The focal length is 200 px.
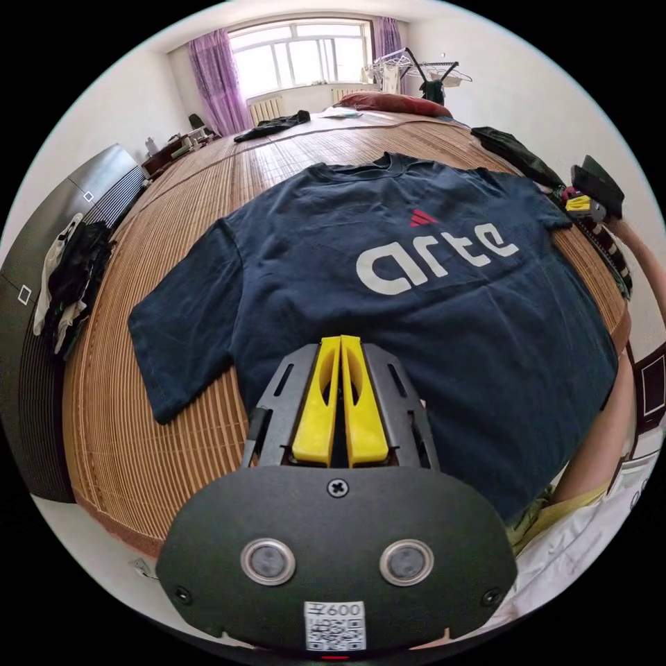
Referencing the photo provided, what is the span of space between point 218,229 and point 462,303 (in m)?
0.370

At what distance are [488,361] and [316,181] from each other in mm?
389

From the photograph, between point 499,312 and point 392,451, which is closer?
point 392,451

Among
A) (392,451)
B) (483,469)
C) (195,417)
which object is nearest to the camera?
(392,451)

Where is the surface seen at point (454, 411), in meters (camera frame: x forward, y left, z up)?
(0.150, -0.107, -0.064)

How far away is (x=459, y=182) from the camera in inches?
10.74

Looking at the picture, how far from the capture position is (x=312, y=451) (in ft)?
0.204

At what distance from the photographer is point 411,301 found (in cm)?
18.9

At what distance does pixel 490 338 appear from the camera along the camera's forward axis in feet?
0.551

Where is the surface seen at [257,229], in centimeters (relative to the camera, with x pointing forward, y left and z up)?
(24.9, 11.4, 16.2)

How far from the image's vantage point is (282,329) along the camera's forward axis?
0.186 metres

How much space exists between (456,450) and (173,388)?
301 mm

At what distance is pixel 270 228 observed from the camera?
0.247 meters

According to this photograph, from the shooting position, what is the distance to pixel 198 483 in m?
0.146

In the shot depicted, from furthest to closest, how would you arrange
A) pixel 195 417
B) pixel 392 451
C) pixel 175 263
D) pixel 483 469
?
1. pixel 175 263
2. pixel 195 417
3. pixel 483 469
4. pixel 392 451

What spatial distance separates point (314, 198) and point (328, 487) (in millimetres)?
347

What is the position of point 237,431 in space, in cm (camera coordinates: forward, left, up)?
(16.4, 9.5, -8.9)

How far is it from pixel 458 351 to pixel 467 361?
1.3 centimetres

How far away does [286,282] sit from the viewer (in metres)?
0.207

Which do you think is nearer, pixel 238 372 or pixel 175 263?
pixel 238 372

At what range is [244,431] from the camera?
16.3cm

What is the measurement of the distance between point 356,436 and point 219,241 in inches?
12.66

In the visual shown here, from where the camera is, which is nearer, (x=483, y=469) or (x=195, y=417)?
(x=483, y=469)
